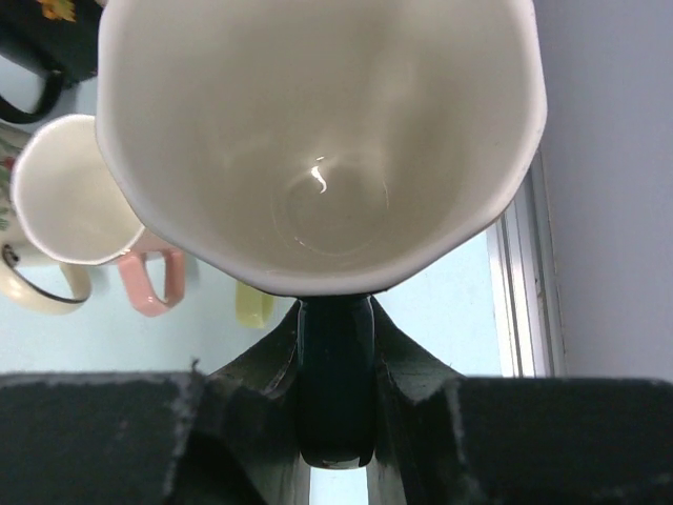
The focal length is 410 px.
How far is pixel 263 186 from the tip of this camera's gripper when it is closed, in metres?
0.048

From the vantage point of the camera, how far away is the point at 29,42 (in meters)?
0.283

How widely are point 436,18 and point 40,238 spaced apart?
23.6cm

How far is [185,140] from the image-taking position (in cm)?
9.8

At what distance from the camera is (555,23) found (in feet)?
0.969

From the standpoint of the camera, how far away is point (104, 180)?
0.251m

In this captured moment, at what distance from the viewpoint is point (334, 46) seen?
115 mm

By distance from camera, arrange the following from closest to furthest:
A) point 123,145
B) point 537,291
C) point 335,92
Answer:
point 123,145 < point 335,92 < point 537,291

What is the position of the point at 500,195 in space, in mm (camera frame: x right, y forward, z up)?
(28, 72, 11)

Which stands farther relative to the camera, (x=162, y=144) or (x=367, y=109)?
(x=367, y=109)

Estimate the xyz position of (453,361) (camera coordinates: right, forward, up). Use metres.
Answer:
(0.090, 0.328, -0.085)

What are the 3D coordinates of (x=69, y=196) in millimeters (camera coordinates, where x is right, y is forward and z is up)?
(-163, 244, 35)

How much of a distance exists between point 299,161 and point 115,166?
0.080 m

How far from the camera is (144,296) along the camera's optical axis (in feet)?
0.768

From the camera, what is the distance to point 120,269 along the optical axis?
0.234 metres

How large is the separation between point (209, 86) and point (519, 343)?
0.331m

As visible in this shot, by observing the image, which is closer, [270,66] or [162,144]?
[162,144]

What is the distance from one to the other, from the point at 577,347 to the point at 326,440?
327mm

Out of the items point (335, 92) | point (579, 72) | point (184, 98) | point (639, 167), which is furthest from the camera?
point (579, 72)

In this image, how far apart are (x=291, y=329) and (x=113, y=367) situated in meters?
0.298

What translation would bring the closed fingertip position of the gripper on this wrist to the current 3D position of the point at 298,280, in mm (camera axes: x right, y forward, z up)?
(-6, -80, 13)

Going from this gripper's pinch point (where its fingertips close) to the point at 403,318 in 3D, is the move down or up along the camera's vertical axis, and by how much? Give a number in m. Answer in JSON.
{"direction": "down", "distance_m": 0.034}

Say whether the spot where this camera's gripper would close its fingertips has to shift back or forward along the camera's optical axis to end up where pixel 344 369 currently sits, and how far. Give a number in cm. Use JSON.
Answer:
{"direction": "back", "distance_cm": 5.5}

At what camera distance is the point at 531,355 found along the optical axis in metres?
0.351

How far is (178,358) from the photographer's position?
0.334 m

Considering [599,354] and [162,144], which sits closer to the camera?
[162,144]

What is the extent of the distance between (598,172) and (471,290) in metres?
0.124
